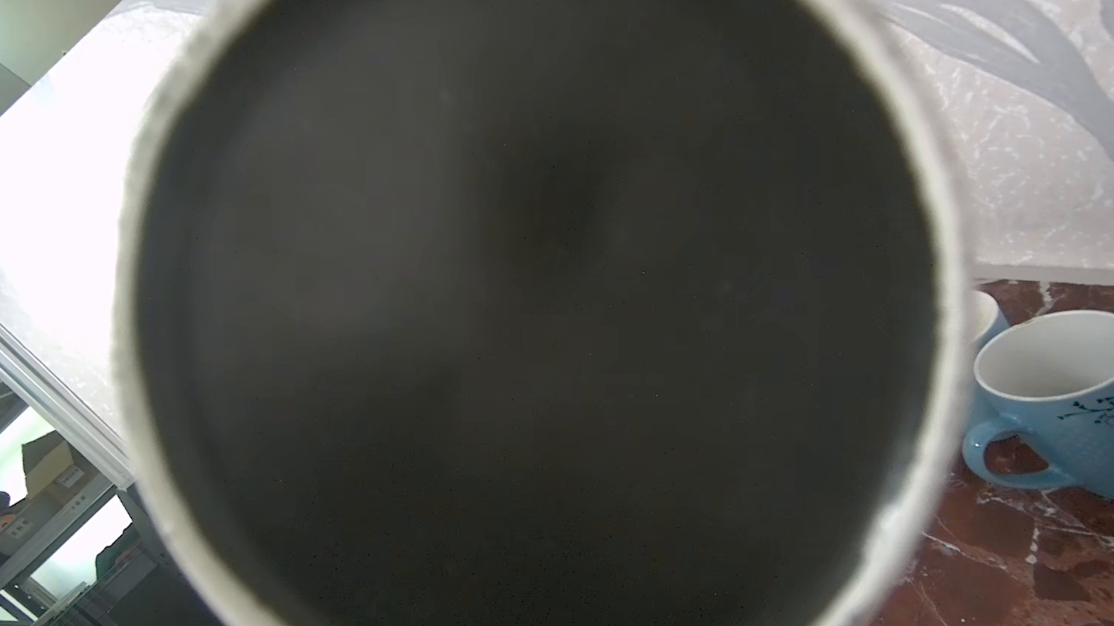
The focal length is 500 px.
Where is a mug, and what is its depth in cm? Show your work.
Position in the image: (1095, 439)
Edges: (1067, 485), (1087, 310)
Apparent size = sqrt((1087 - 1067)^2 + (485 - 310)^2) = 176 px
Physical size: about 11.4 cm
Depth = focal length * physical size / apparent size = 500 * 11.4 / 176 = 32.4 cm
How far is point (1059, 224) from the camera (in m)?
0.506
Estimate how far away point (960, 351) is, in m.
0.062
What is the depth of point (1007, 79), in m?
0.462
